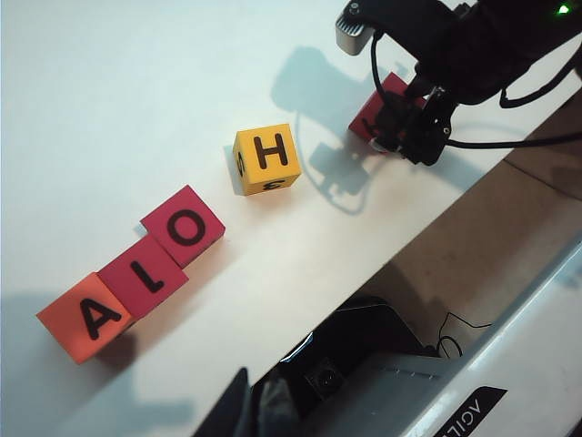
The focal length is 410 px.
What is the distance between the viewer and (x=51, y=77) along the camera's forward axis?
39.9cm

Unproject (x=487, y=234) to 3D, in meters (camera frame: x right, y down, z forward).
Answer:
(0.625, 0.049, 1.370)

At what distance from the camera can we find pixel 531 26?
253 mm

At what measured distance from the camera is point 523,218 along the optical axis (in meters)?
1.411

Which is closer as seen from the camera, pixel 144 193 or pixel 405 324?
pixel 144 193

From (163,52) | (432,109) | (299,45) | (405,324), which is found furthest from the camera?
(405,324)

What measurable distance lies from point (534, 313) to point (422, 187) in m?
0.199

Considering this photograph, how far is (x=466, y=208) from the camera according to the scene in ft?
4.485

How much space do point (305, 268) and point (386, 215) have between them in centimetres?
11.0

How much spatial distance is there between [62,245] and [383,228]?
1.034 ft

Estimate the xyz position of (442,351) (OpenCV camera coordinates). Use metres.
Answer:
(0.439, 0.405, 1.269)

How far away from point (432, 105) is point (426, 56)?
41 millimetres

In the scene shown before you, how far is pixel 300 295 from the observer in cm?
41.7

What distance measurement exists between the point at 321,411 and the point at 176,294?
75.1cm

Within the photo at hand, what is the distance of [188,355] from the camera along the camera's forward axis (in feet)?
1.260

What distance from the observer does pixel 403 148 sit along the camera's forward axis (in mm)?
358

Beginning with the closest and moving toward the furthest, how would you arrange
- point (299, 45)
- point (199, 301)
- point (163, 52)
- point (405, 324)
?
1. point (199, 301)
2. point (163, 52)
3. point (299, 45)
4. point (405, 324)

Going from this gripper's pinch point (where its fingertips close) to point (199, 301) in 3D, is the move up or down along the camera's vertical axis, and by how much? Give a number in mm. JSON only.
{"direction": "down", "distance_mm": 40}

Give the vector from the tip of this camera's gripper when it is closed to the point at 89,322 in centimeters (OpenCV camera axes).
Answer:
(-15.7, 4.4, 23.5)

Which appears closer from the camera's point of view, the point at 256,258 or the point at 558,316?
the point at 256,258

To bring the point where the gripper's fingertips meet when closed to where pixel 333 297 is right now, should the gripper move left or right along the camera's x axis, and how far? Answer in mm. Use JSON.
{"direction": "right", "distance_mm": 45}

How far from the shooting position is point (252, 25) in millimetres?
455

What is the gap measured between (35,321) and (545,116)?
0.604m

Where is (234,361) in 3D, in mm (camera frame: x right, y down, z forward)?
(-61, 135, 392)

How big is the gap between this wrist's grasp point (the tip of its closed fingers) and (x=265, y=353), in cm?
31.9

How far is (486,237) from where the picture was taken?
4.487 ft

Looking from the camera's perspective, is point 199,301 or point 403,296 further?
point 403,296
